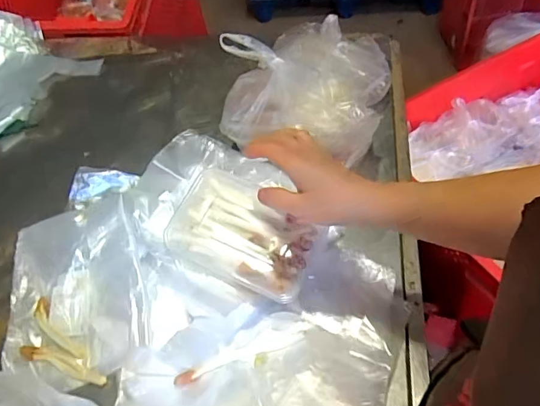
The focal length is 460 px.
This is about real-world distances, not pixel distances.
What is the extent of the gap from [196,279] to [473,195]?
28.9 centimetres

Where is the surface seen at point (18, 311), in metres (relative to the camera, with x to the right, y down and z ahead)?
(-0.293, 0.126, 0.530)

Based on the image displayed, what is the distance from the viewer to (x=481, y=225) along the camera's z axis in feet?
1.284

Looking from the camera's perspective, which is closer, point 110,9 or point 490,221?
point 490,221

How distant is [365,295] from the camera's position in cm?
52.1

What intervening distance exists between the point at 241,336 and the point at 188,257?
10.4cm

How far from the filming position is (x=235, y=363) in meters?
0.466

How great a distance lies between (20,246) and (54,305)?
112 mm

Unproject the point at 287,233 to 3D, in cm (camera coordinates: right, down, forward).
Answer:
(1.9, 3.5, 52.3)

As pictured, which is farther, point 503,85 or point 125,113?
point 503,85

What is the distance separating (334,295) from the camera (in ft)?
1.697

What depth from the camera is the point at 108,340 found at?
50.4 cm

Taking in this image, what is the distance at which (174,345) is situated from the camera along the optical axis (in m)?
0.478

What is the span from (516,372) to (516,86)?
1.051 m

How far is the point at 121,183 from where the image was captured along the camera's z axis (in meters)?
0.636

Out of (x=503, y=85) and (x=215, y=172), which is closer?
(x=215, y=172)

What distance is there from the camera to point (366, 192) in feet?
1.355

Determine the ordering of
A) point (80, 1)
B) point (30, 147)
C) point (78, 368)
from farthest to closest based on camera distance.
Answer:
point (80, 1)
point (30, 147)
point (78, 368)

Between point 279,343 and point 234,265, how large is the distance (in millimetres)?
95

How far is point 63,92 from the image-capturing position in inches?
30.60

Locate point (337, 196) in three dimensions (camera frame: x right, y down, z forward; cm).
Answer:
(6.0, -0.6, 41.7)

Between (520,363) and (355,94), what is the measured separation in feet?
1.441

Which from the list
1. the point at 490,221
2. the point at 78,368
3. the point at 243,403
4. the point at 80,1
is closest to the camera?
the point at 490,221
